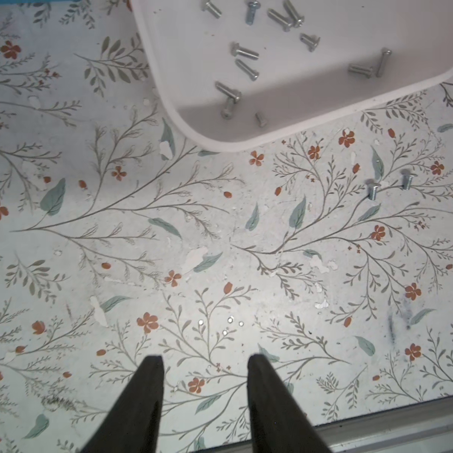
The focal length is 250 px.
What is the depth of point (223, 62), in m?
0.23
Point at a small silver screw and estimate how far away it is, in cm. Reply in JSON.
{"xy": [238, 51], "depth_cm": 22.9}
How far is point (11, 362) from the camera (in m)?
0.23
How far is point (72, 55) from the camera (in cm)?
22.0
